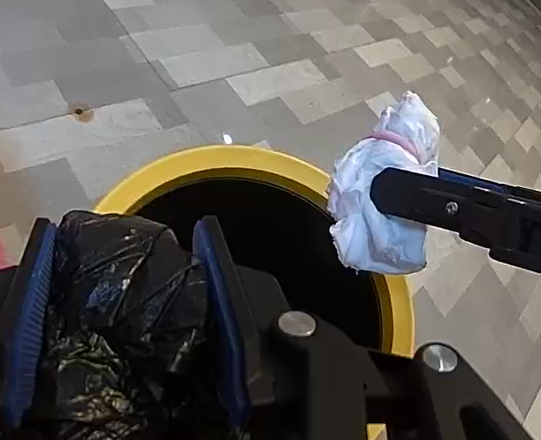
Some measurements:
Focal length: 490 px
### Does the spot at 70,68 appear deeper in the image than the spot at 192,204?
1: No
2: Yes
2

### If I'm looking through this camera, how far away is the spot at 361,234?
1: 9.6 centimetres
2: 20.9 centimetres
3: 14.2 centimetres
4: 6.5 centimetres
2

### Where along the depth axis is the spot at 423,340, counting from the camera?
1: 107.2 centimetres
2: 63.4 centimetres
1

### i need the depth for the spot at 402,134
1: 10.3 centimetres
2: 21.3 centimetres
2

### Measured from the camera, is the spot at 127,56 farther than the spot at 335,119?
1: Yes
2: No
2

